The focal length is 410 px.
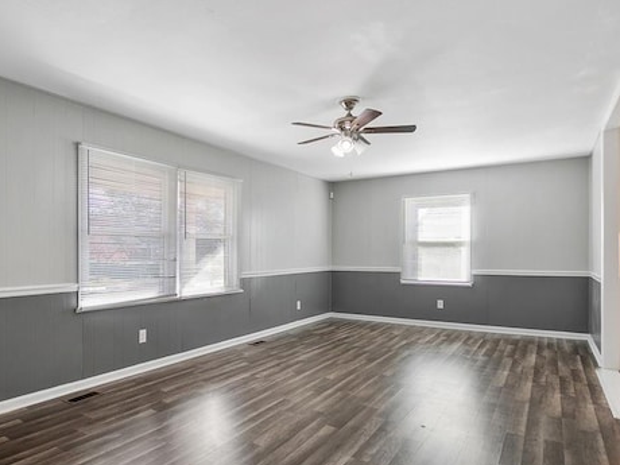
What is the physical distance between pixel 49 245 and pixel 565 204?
6.43 m

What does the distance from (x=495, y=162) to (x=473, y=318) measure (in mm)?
2372

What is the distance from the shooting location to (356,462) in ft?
7.66

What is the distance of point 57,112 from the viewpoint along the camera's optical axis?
3356 millimetres

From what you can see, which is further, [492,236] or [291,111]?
[492,236]

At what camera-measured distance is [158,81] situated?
312 cm

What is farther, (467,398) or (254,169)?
(254,169)

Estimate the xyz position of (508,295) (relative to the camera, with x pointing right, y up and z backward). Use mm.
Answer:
(2942, -962, -6354)

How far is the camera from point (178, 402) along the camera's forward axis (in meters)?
3.18

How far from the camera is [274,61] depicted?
9.39ft

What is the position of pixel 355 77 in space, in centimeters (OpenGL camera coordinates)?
(32, 115, -314)

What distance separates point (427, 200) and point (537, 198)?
4.97 ft

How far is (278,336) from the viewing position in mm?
5836

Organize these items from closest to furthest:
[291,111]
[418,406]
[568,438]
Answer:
1. [568,438]
2. [418,406]
3. [291,111]

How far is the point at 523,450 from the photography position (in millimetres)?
2567

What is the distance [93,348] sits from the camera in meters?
3.50

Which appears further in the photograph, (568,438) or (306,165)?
(306,165)

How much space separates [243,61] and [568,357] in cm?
479

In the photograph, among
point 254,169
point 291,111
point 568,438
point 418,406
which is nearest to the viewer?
point 568,438

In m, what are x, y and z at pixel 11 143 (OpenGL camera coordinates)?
(-2.33, 0.69, -3.03)

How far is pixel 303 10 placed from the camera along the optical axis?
2.27 metres

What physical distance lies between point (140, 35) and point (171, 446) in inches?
100

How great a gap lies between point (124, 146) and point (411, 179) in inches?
185
